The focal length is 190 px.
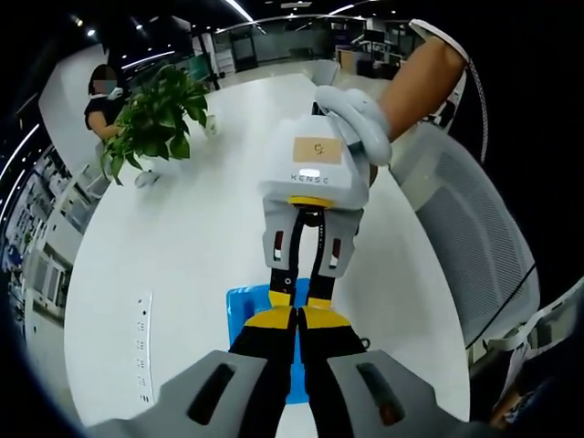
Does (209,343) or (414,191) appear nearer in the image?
(209,343)

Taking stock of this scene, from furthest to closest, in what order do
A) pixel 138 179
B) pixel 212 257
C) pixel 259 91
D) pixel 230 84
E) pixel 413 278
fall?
pixel 230 84, pixel 259 91, pixel 138 179, pixel 212 257, pixel 413 278

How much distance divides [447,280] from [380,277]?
0.176 metres

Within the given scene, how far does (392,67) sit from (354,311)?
557.8 centimetres

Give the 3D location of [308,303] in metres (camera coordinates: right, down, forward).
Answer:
(0.012, 0.075, 0.162)

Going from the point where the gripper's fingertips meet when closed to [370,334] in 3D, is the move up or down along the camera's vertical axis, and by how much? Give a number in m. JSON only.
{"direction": "down", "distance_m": 0.111}

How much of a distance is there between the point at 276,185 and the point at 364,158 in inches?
2.38

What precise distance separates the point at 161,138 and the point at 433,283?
68.8cm

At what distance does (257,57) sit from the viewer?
4514 millimetres

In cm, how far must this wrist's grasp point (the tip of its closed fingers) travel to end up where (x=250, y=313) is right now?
19.4

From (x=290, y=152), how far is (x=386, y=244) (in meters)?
0.289

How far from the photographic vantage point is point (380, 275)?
288 millimetres

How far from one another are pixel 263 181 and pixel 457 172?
0.392m

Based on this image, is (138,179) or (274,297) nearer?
(274,297)

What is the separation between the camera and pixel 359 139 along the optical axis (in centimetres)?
9.9

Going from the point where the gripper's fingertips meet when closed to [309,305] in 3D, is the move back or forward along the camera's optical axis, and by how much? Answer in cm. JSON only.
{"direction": "forward", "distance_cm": 4.6}

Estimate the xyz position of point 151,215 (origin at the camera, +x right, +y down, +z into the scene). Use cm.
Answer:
(-41.3, -1.2, 43.8)

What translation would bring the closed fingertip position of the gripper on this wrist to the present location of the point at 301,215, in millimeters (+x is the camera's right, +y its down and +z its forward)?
(2, -62, 49)

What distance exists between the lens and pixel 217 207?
0.419 meters

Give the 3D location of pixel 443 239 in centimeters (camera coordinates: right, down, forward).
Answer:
(31.6, 4.2, 32.4)

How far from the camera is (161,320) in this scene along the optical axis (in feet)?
0.868

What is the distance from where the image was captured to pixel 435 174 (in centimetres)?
34.4

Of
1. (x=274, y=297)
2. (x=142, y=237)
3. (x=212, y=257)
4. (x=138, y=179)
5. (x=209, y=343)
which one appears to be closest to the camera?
(x=274, y=297)

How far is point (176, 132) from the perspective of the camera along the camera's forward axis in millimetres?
407

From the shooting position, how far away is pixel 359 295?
27.4 centimetres

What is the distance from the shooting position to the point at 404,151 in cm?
38.6

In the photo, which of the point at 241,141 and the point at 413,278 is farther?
the point at 241,141
